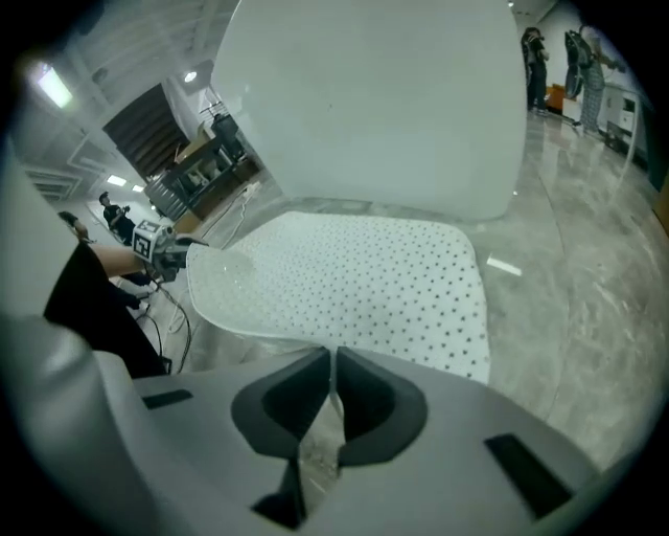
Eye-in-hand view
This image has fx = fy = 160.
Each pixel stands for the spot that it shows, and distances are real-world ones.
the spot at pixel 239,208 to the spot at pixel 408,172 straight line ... 44.7 inches.
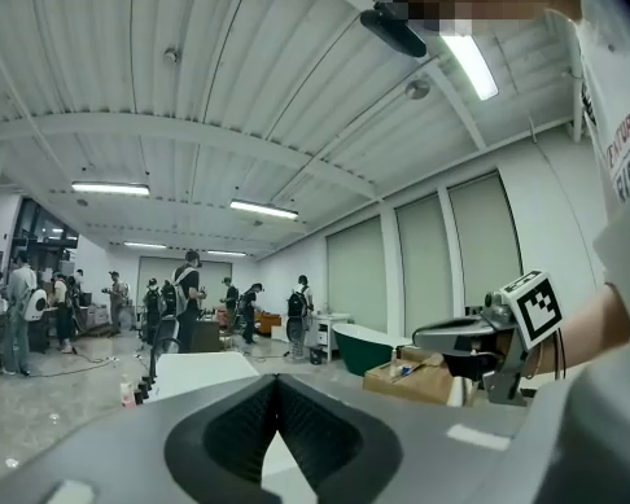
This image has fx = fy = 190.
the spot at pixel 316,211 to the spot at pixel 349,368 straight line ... 121.9 inches.
